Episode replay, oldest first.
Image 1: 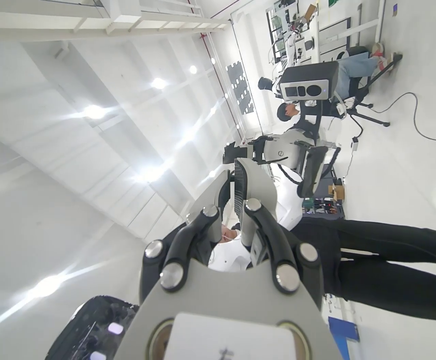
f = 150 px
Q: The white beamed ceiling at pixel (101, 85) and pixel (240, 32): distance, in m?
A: 5.41 meters
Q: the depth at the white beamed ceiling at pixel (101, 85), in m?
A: 3.95 meters
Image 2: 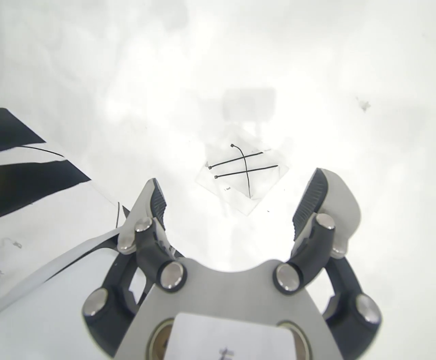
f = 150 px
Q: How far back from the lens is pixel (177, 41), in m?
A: 0.20 meters
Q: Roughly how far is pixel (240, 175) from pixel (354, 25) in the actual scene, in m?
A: 0.21 meters
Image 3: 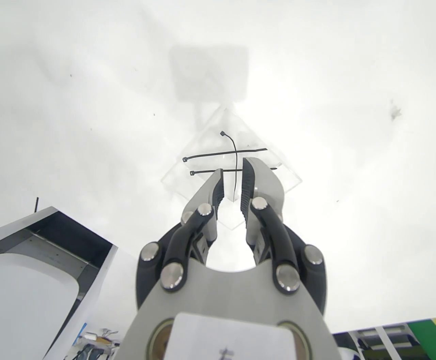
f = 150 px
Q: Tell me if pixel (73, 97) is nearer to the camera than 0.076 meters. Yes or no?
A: No
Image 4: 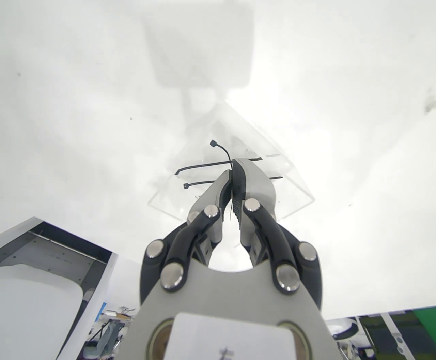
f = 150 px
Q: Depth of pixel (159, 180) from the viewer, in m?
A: 0.16 meters
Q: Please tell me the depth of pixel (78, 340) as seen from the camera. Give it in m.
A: 0.26 meters
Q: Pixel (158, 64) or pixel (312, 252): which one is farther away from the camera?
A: Pixel (158, 64)
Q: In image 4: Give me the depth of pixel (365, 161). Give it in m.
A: 0.14 meters
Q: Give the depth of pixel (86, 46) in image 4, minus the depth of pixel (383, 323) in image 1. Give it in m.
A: -1.93 meters
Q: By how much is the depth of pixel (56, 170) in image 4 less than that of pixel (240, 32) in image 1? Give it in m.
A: 5.91 meters
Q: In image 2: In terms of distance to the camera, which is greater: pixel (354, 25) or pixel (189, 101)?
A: Pixel (189, 101)
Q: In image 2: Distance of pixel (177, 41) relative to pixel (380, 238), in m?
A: 0.39 meters
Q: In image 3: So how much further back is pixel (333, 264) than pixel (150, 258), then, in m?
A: 0.19 meters
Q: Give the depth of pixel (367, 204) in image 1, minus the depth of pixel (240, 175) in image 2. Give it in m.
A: 2.42 meters
